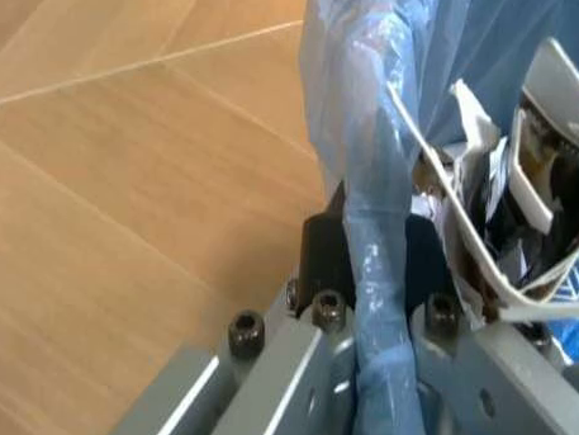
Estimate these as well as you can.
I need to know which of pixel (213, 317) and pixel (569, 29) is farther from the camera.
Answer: Pixel (213, 317)
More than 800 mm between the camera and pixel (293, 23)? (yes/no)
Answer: No
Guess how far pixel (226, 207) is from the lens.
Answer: 427 mm
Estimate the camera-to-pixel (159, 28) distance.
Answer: 487 mm
